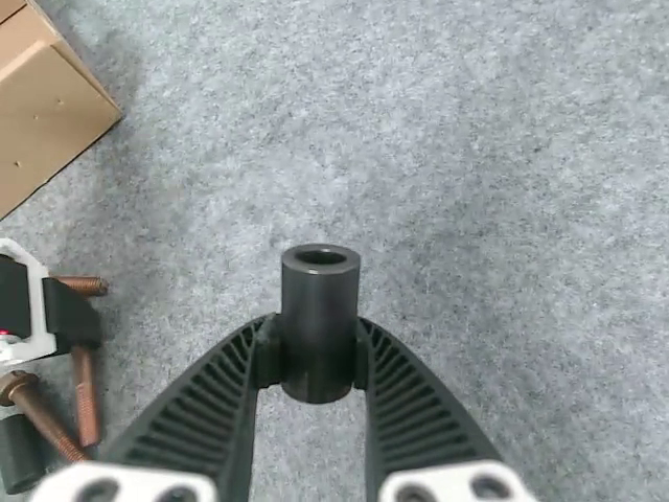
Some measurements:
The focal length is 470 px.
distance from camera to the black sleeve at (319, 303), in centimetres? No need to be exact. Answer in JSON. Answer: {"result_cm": 11}
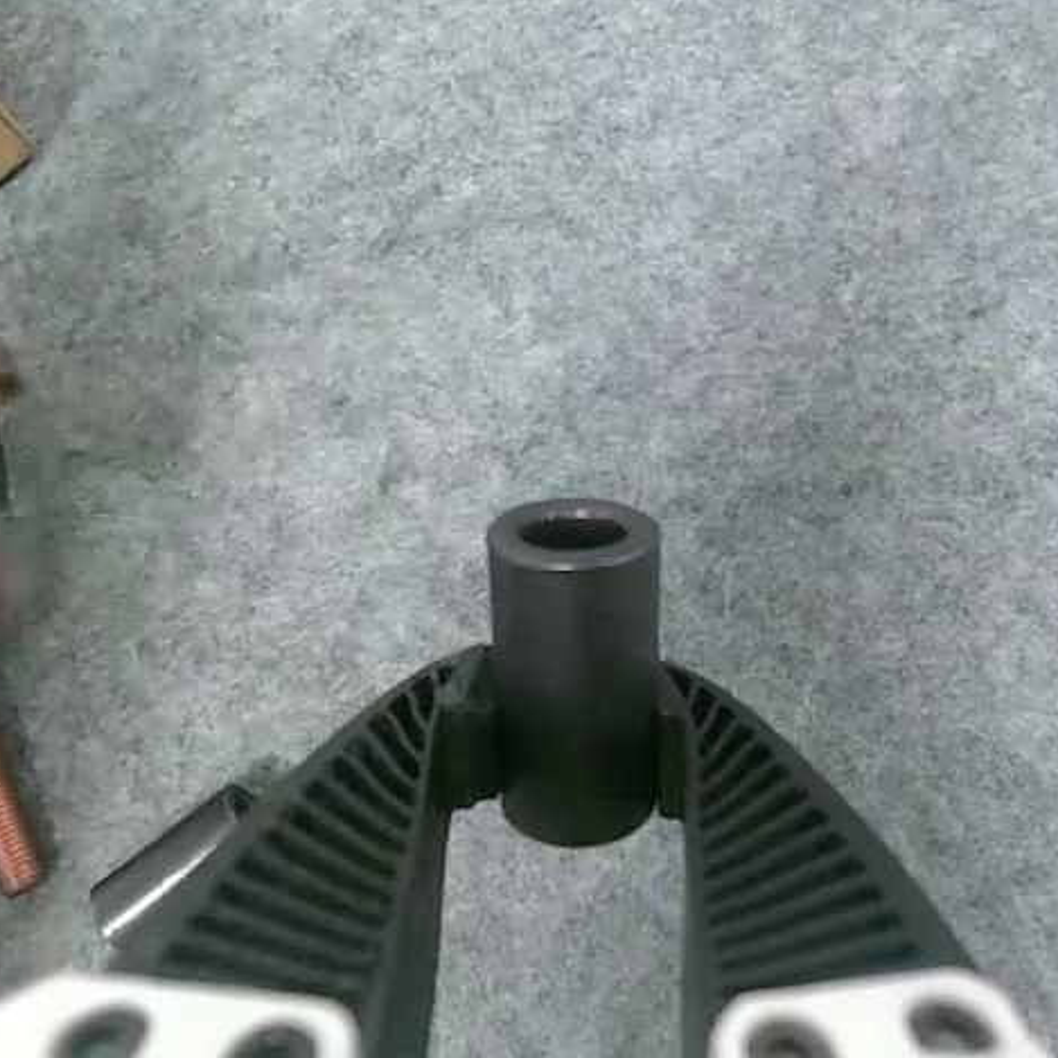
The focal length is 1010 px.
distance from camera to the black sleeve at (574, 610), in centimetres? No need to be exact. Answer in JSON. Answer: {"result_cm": 11}
